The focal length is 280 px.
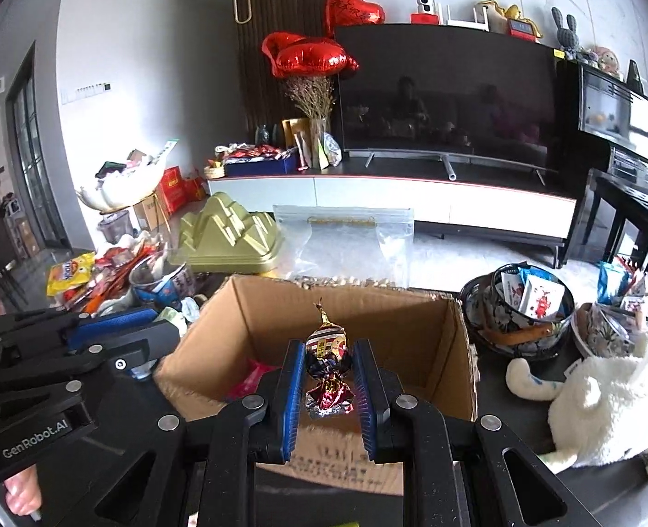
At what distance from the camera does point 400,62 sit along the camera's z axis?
3.585ft

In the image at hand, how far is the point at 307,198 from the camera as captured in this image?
134.3 cm

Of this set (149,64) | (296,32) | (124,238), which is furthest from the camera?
(149,64)

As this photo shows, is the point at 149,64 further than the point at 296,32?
Yes

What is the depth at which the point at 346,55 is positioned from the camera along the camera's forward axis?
103.6 centimetres

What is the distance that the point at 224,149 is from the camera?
1432 millimetres

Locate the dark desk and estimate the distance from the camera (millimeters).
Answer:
(508, 415), 252 millimeters

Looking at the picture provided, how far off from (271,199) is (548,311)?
1305 millimetres

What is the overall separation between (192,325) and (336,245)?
23.0 cm

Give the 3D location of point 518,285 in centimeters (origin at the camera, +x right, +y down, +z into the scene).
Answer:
(28.6, 3.1, 34.3)

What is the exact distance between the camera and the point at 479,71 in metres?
0.99

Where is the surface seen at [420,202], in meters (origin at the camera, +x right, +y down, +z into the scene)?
(0.429, -0.274, 1.187)

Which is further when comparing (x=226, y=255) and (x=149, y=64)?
(x=149, y=64)

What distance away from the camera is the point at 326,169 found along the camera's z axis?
1.34 m

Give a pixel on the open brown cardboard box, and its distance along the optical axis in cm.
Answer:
(282, 315), 30.0 cm

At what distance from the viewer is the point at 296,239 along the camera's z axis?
413 millimetres

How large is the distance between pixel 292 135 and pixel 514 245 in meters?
1.38

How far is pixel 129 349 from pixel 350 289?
19.7 cm

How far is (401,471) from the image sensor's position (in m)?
0.15
